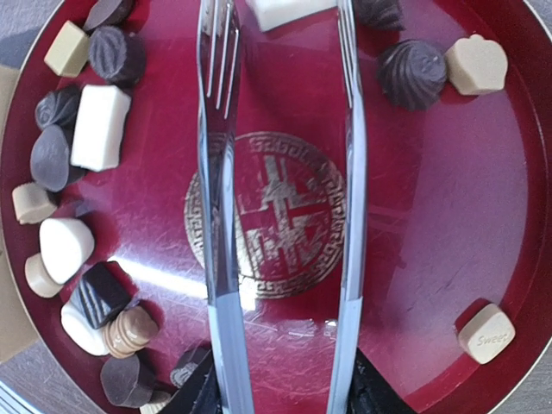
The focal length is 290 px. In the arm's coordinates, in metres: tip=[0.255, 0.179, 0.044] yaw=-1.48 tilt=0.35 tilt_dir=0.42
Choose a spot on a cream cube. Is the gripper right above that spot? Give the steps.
Cream cube: pixel (104, 107)
Spot straight below the gripper: (292, 322)
Error right in the image ≈ -0.076 m
Error up in the image ≈ 0.096 m
Image right, in the arm's axes = (cos(yaw), sin(yaw)) = (cos(-1.48), sin(-1.48)) = (0.091, -0.996)
Image up, in the arm's axes = (-sin(yaw), cos(yaw)) = (0.996, 0.091)
Move = error right * image right + error up * image up = -0.076 * (0.091, -0.996) + 0.096 * (0.996, 0.091) = (0.089, 0.084) m
Target = tip + move = (0.255, 0.179) + (0.089, 0.084) = (0.344, 0.263) m
Length of the move = sqrt(0.089^2 + 0.084^2) = 0.122 m
Lined up (within 0.02 m)? 0.122 >= 0.02, so no
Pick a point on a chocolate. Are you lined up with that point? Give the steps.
Chocolate: pixel (412, 66)
Spot straight below the gripper: (292, 322)
Error right in the image ≈ 0.046 m
Error up in the image ≈ 0.102 m
Image right, in the arm's axes = (cos(yaw), sin(yaw)) = (cos(-1.48), sin(-1.48)) = (0.091, -0.996)
Image up, in the arm's axes = (-sin(yaw), cos(yaw)) = (0.996, 0.091)
Move = error right * image right + error up * image up = 0.046 * (0.091, -0.996) + 0.102 * (0.996, 0.091) = (0.106, -0.037) m
Target = tip + move = (0.255, 0.179) + (0.106, -0.037) = (0.361, 0.142) m
Length of the move = sqrt(0.106^2 + (-0.037)^2) = 0.112 m
Lined up (within 0.02 m)? 0.112 >= 0.02, so no
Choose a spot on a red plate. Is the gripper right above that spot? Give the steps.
Red plate: pixel (459, 211)
Spot straight below the gripper: (292, 322)
Error right in the image ≈ 0.073 m
Error up in the image ≈ 0.049 m
Image right, in the arm's axes = (cos(yaw), sin(yaw)) = (cos(-1.48), sin(-1.48)) = (0.091, -0.996)
Image up, in the arm's axes = (-sin(yaw), cos(yaw)) = (0.996, 0.091)
Move = error right * image right + error up * image up = 0.073 * (0.091, -0.996) + 0.049 * (0.996, 0.091) = (0.055, -0.068) m
Target = tip + move = (0.255, 0.179) + (0.055, -0.068) = (0.310, 0.111) m
Length of the move = sqrt(0.055^2 + (-0.068)^2) = 0.087 m
Lined up (within 0.02 m)? 0.087 >= 0.02, so no
